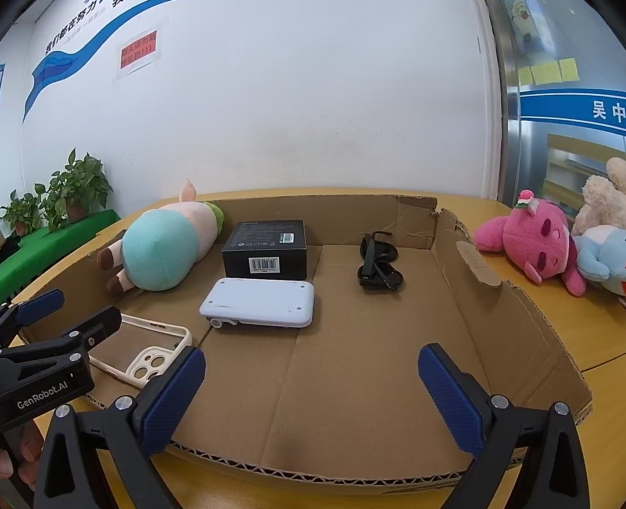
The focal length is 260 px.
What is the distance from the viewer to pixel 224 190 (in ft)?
3.049

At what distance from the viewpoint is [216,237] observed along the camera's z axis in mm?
385

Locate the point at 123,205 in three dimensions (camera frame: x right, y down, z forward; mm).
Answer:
(-919, -255, 1002)

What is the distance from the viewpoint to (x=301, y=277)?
0.313 metres

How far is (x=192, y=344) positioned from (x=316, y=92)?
2.718 ft

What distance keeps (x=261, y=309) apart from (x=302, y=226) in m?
0.162

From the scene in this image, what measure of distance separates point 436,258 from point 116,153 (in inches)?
51.67

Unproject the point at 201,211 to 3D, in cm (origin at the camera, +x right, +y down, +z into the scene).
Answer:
(-16.1, -6.5, 34.8)

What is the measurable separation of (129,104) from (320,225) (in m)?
1.102

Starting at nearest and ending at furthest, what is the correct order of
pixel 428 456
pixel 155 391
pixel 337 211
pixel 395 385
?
pixel 155 391 → pixel 428 456 → pixel 395 385 → pixel 337 211

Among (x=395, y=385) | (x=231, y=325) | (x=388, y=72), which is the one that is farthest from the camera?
(x=388, y=72)

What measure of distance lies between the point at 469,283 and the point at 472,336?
5.5cm

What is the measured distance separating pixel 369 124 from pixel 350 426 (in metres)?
0.850

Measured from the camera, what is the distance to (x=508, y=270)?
0.327m

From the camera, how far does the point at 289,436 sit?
13.5 cm

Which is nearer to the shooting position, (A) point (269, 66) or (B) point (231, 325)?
(B) point (231, 325)

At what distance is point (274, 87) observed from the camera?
0.748m

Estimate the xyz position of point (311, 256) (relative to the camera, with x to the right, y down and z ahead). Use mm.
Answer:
(-2, 3, 370)

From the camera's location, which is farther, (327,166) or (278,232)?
(327,166)

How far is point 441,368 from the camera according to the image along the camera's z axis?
0.271 ft

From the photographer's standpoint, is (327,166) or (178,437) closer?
(178,437)

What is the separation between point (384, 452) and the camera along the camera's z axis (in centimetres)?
12.0

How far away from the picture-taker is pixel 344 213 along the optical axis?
0.385 metres
